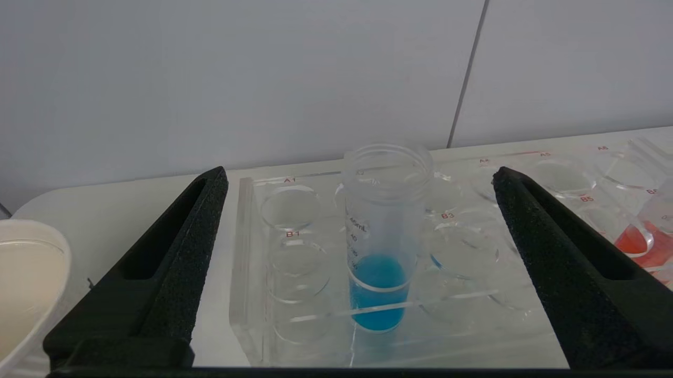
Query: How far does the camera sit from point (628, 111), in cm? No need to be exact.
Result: 34 cm
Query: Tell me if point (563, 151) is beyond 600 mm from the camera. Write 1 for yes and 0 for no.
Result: 0
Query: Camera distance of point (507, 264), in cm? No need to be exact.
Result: 21 cm
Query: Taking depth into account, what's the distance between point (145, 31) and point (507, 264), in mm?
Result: 276 mm
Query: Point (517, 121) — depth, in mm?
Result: 325 mm
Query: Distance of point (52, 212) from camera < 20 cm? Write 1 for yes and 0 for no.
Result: 0
